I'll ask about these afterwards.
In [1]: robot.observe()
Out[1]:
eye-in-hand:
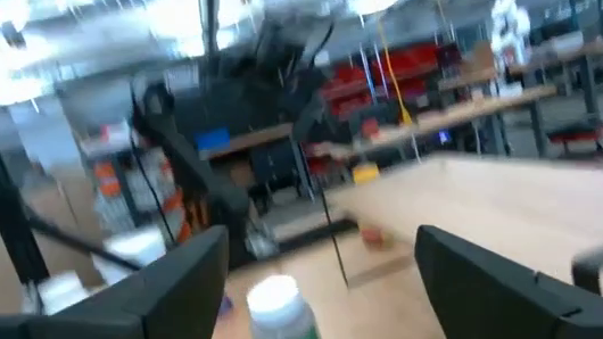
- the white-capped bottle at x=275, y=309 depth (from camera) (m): 0.32
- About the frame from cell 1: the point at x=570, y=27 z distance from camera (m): 4.46
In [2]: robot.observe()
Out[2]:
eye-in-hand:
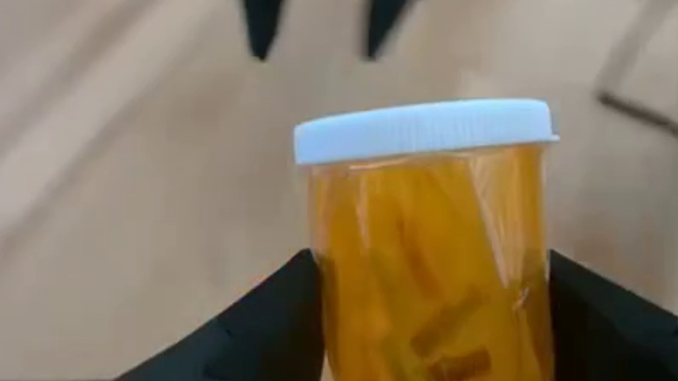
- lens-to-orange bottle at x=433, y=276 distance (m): 0.08
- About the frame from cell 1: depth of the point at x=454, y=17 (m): 4.76
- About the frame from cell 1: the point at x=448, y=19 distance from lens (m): 4.76
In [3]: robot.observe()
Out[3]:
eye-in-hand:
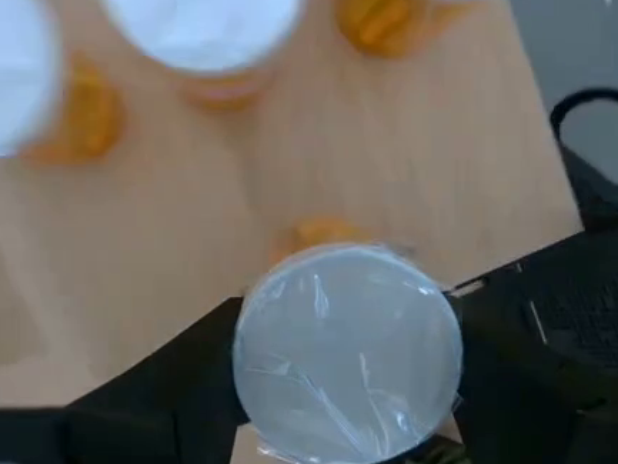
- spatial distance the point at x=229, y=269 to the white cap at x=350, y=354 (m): 0.09
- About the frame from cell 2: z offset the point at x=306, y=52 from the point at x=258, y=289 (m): 0.33
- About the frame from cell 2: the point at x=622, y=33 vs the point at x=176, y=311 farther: point at x=622, y=33
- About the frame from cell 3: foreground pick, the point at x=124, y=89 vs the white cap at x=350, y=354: white cap at x=350, y=354
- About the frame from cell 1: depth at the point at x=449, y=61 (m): 4.53
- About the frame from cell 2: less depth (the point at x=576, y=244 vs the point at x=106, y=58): point at x=576, y=244
